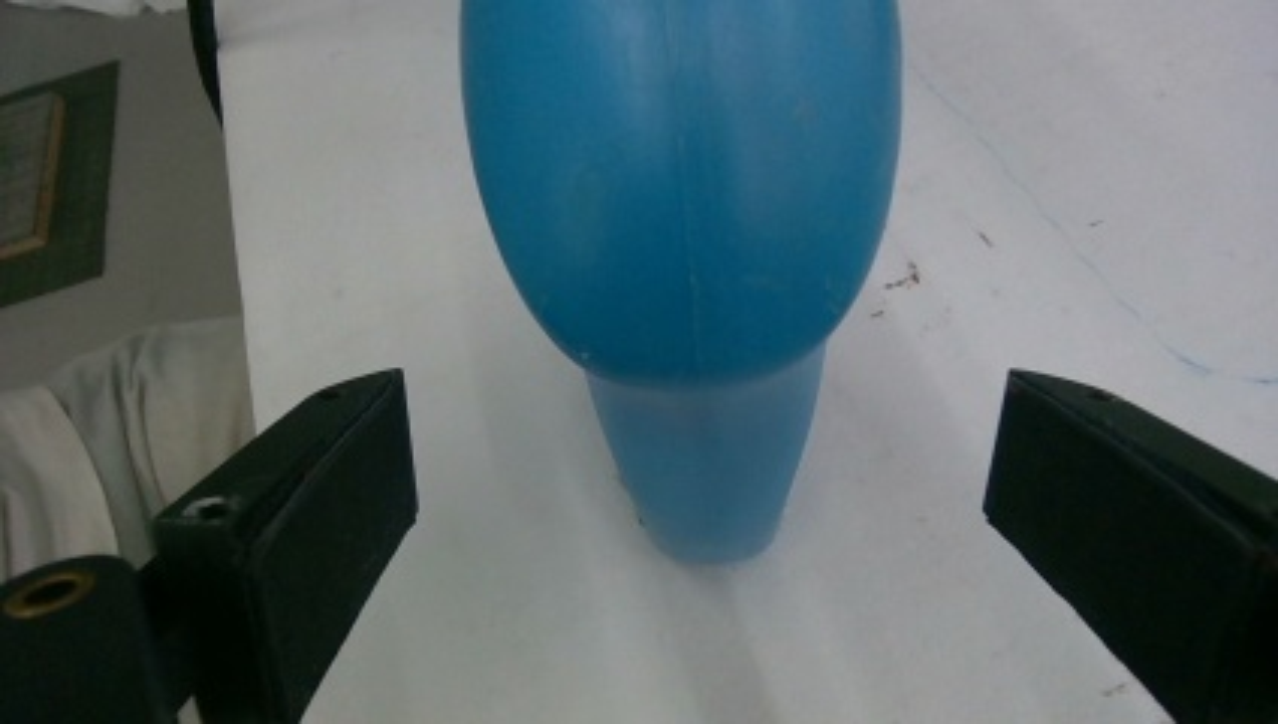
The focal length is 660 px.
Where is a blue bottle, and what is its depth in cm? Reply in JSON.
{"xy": [685, 122], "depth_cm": 6.3}
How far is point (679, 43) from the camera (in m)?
0.062
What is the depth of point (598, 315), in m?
0.073
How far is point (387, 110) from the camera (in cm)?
30.7
